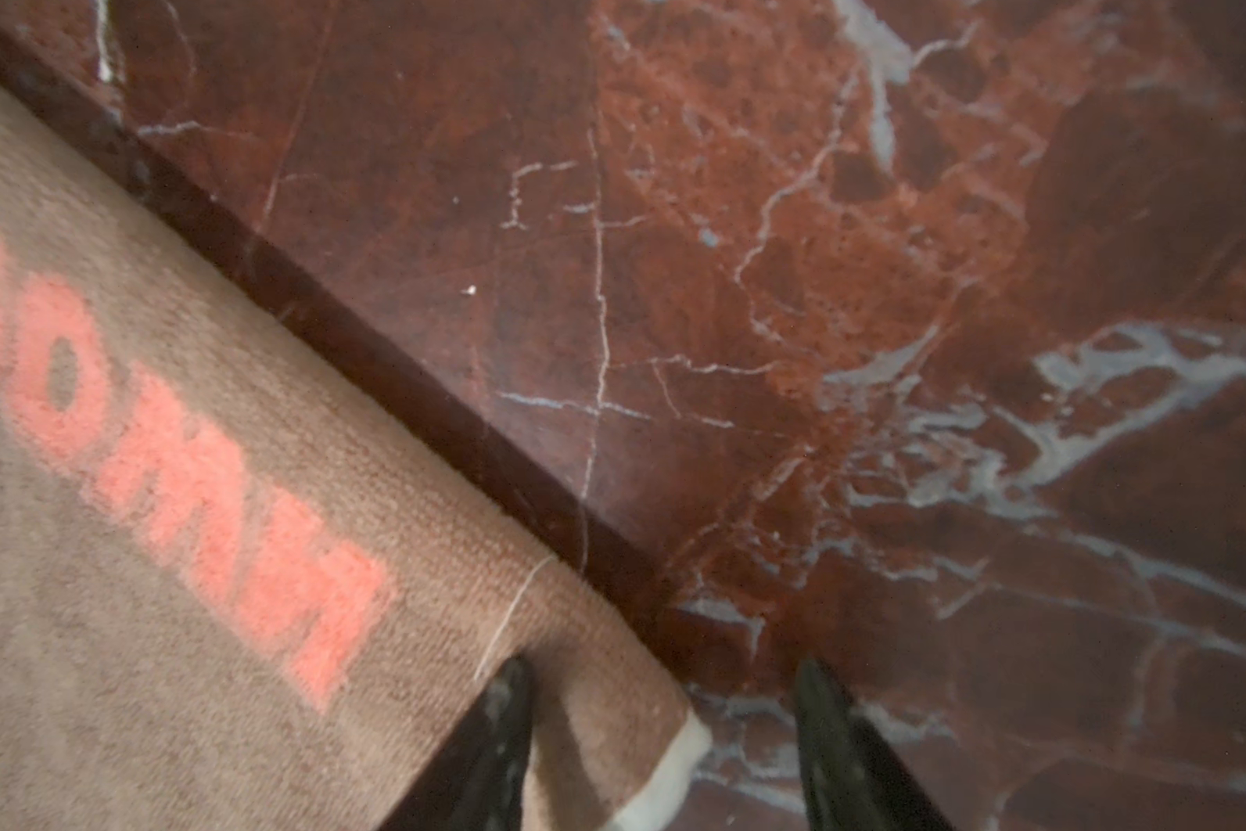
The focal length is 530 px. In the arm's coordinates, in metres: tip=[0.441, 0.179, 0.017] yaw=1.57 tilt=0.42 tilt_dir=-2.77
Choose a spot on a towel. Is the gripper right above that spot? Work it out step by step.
Towel: pixel (168, 557)
Where the gripper would land: (650, 682)
Error right in the picture ≈ -0.099 m
Error up in the picture ≈ 0.016 m
Picture right, in the arm's axes = (cos(yaw), sin(yaw)) = (cos(1.57), sin(1.57)) = (0.001, 1.000)
Picture up, in the arm's axes = (-sin(yaw), cos(yaw)) = (-1.000, 0.001)
Move = error right × picture right + error up × picture up = -0.099 × (0.001, 1.000) + 0.016 × (-1.000, 0.001) = (-0.016, -0.099) m
Goal = tip + move = (0.441, 0.179) + (-0.016, -0.099) = (0.425, 0.080) m
Length of the move = √((-0.016)² + (-0.099)²) = 0.100 m
Lined up (within 0.02 m)? 0.100 ≥ 0.02, so no
